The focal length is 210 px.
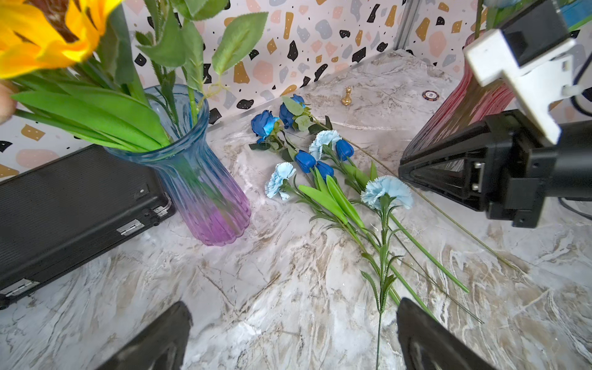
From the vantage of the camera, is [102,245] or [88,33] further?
[102,245]

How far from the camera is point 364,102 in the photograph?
0.555 meters

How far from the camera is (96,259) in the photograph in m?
0.355

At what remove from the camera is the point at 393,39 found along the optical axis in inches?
27.07

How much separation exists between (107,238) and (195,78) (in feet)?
1.048

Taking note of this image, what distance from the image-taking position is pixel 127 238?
363 mm

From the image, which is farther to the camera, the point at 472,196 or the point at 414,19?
the point at 414,19

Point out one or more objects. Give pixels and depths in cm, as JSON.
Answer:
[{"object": "red vase", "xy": [455, 112], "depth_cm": 29.9}, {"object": "worktop", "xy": [256, 288], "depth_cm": 32.2}, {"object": "blue-purple vase", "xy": [205, 191], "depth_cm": 25.8}]

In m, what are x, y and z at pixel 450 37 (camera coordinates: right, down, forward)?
(0.448, -0.410, 0.584)

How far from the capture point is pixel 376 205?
1.124 feet

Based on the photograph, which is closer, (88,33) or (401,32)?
(88,33)

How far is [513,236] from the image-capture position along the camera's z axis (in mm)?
351

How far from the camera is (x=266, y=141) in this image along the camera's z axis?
1.530 feet

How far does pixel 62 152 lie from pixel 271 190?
41.3 centimetres

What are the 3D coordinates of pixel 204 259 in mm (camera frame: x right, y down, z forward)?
(-148, 106, 349)

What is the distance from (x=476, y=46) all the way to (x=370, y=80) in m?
0.513

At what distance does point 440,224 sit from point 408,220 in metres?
0.054

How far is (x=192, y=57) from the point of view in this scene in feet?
0.544
